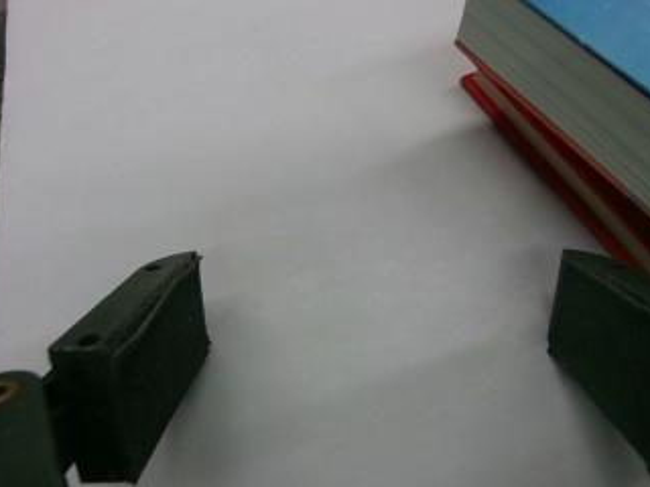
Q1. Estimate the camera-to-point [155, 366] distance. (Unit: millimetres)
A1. 71 mm

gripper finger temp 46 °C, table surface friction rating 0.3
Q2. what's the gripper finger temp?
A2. The gripper finger temperature is 46 °C.

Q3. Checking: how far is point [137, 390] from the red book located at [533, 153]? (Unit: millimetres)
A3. 114 mm

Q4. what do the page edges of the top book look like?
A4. They show fine parallel lines running along the length of the book.

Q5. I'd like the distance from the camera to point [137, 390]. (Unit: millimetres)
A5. 66 mm

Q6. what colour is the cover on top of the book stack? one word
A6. Blue

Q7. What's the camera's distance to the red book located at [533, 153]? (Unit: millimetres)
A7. 122 mm

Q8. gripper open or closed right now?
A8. The gripper is open, with a wide gap between its two fingers.

